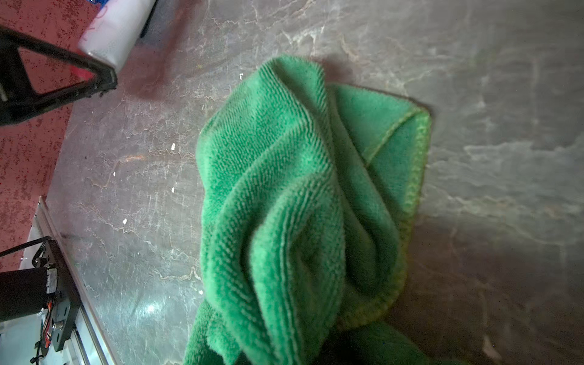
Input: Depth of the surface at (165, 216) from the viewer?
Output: 208 mm.
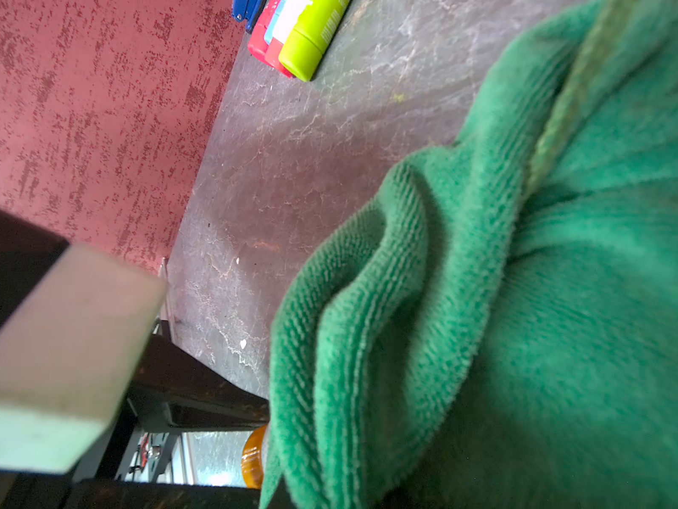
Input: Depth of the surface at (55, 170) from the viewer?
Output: 511 mm.
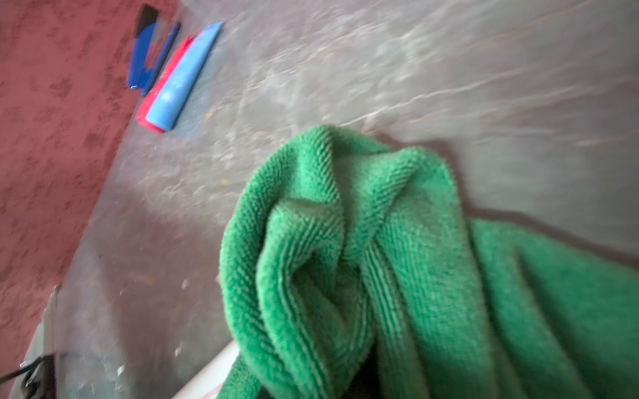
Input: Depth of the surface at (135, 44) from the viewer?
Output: 431 mm.
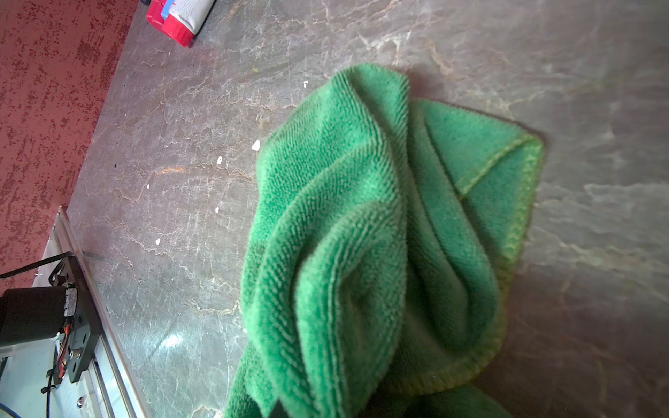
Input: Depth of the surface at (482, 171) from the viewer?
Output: 100 mm.
